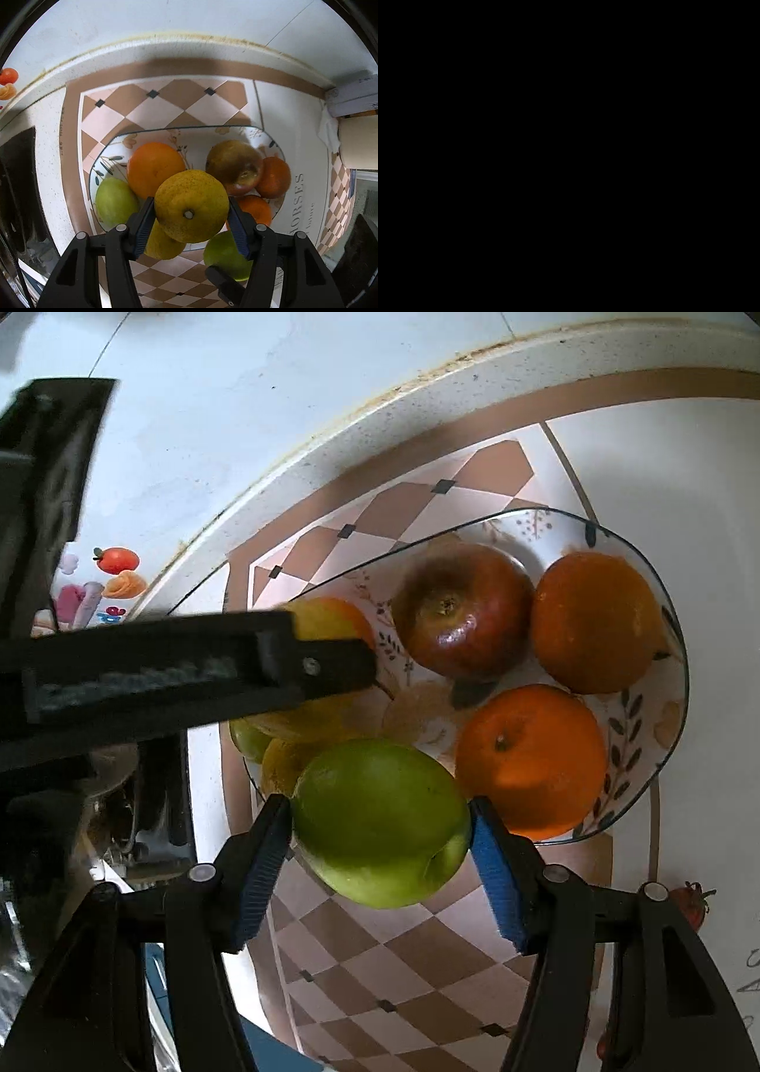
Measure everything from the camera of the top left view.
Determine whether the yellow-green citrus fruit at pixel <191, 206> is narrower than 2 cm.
nope

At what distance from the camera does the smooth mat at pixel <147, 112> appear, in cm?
About 18.5 cm from the camera.

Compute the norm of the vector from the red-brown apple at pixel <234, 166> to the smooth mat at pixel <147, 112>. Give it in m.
approx 0.135 m

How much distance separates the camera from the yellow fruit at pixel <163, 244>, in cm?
Depth: 12.6 cm.

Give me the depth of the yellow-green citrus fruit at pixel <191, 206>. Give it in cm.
It's 9.1 cm away.

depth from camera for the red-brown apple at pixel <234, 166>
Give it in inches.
About 5.4 in.

